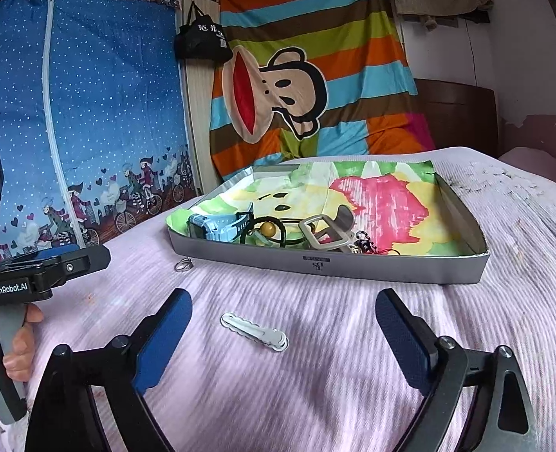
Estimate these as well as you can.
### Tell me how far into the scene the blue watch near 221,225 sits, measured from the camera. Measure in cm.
Its depth is about 26.7 centimeters.

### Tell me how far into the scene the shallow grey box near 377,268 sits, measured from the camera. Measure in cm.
Its depth is about 18.4 centimeters.

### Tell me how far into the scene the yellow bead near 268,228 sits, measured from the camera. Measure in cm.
Its depth is about 26.0 centimeters.

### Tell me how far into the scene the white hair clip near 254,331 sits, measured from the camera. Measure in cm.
Its depth is about 16.8 centimeters.

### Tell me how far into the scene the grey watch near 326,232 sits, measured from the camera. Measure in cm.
Its depth is about 22.7 centimeters.

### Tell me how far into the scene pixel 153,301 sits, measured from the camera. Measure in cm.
Its depth is about 19.6 centimeters.

